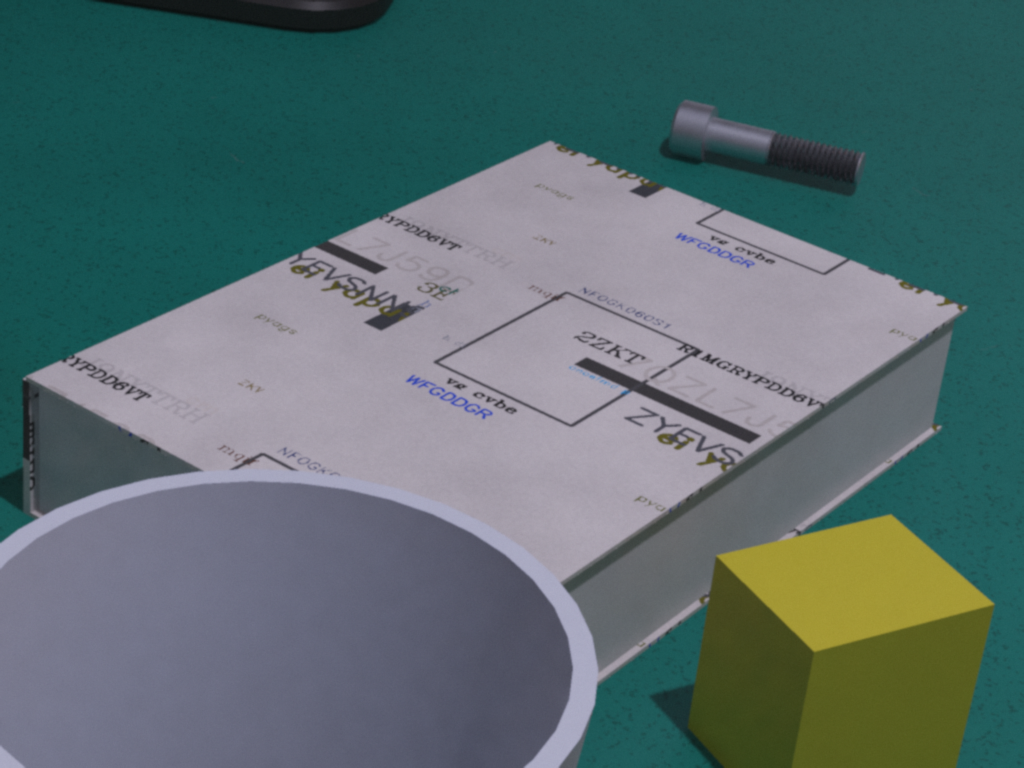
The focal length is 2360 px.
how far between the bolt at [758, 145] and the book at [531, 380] 0.195 m.
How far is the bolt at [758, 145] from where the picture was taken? 0.652 m.
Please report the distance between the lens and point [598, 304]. 0.511 m.
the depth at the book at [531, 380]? 0.479 m.
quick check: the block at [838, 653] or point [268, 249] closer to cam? The block at [838, 653].
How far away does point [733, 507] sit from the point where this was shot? 0.469 m.
